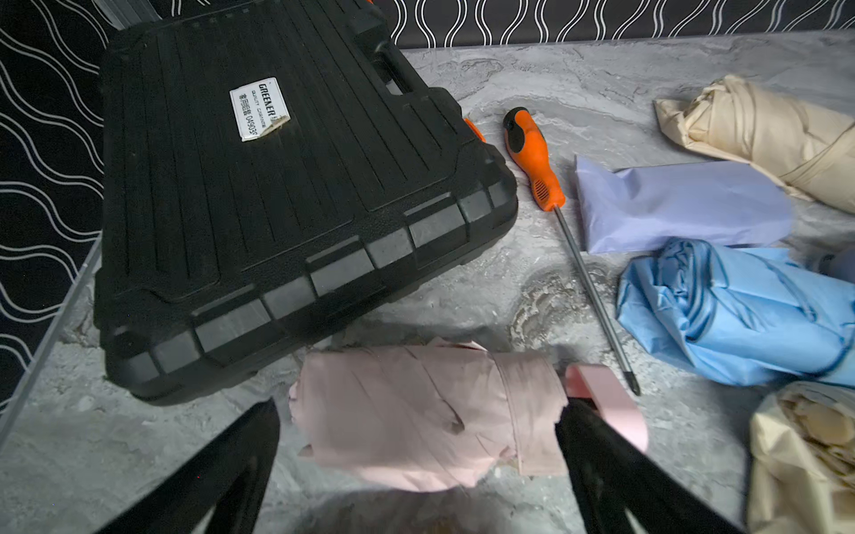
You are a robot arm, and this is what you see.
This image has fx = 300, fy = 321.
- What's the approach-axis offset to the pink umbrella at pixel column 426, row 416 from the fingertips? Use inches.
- 1.6 in
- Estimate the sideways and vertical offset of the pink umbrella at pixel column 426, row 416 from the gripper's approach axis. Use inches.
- 0.1 in to the right; 2.1 in down
